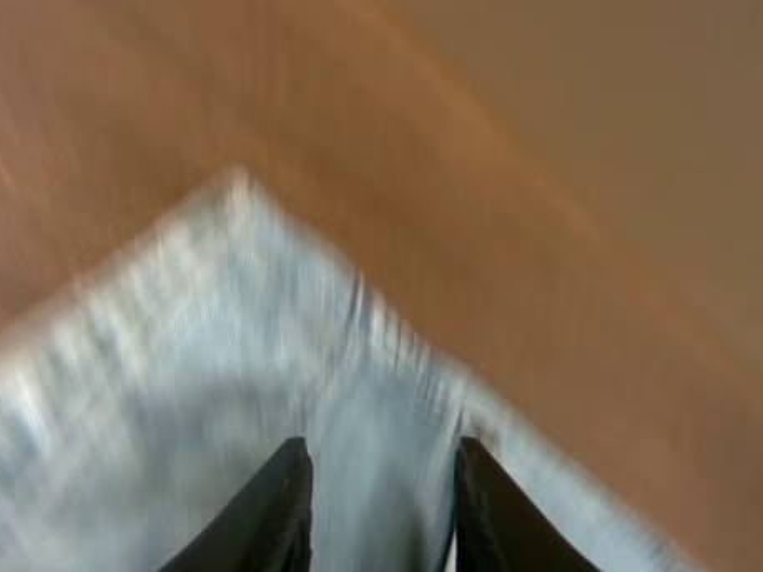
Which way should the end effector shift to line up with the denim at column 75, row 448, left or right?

Left.

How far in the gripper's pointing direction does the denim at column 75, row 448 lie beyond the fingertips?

Approximately 0.8 centimeters.

